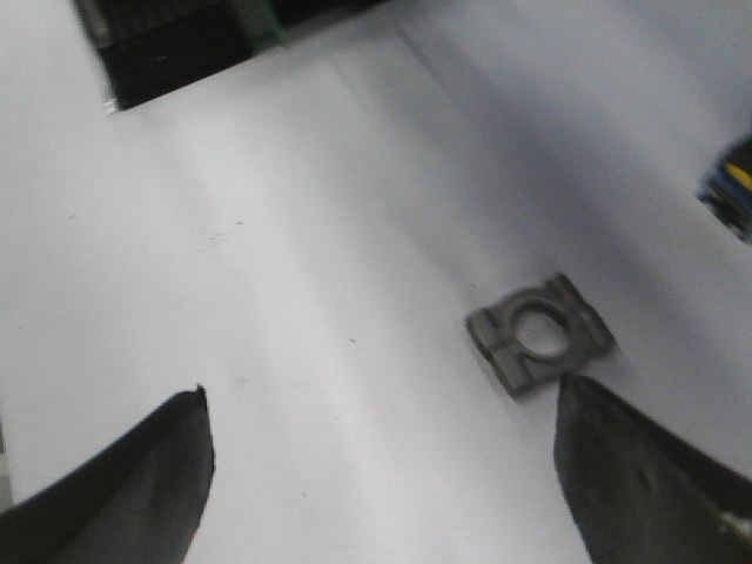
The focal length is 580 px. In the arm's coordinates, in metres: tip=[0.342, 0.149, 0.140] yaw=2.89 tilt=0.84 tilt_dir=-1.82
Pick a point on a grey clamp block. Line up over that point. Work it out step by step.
Grey clamp block: pixel (521, 367)
Going straight down, the gripper lands at: (390, 501)
Gap right in the picture ≈ 0.058 m
Gap up in the picture ≈ 0.051 m
Picture right, in the arm's axes = (cos(yaw), sin(yaw)) = (cos(2.89), sin(2.89)) = (-0.969, 0.249)
Picture up, in the arm's axes = (-sin(yaw), cos(yaw)) = (-0.249, -0.969)
Move = gap right × picture right + gap up × picture up = 0.058 × (-0.969, 0.249) + 0.051 × (-0.249, -0.969) = (-0.069, -0.035) m
Target = tip + move = (0.342, 0.149) + (-0.069, -0.035) = (0.273, 0.114) m
Length of the move = √((-0.069)² + (-0.035)²) = 0.077 m
Lined up before the move (within 0.02 m)? 0.077 ≥ 0.02, so no
